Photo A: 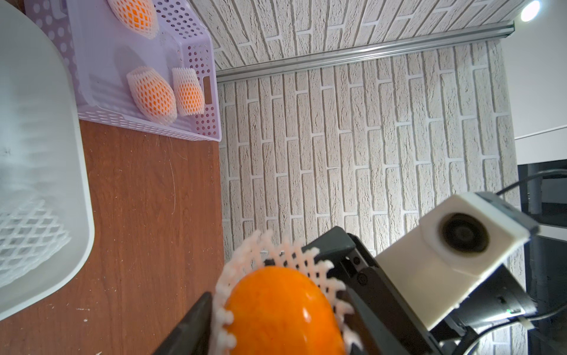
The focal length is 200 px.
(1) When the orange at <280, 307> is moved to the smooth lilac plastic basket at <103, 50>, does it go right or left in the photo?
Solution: left
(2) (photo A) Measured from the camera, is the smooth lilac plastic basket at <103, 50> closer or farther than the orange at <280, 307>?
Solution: farther
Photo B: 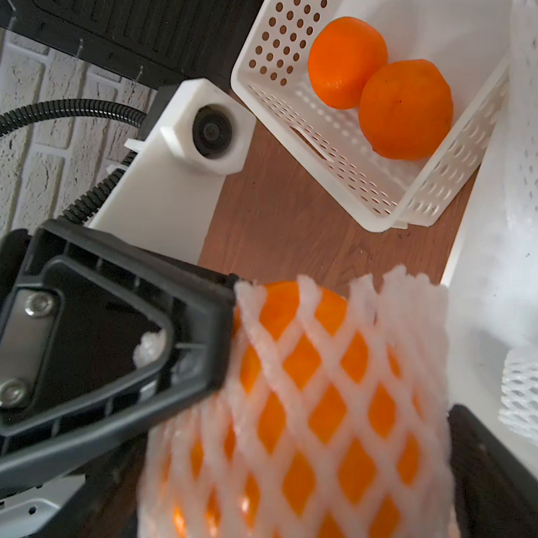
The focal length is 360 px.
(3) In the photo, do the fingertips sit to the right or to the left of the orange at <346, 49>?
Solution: left
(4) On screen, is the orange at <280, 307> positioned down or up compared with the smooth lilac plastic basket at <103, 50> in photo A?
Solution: down
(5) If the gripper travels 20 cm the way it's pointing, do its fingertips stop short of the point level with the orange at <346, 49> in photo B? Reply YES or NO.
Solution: YES
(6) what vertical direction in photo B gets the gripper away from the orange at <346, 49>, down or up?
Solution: down
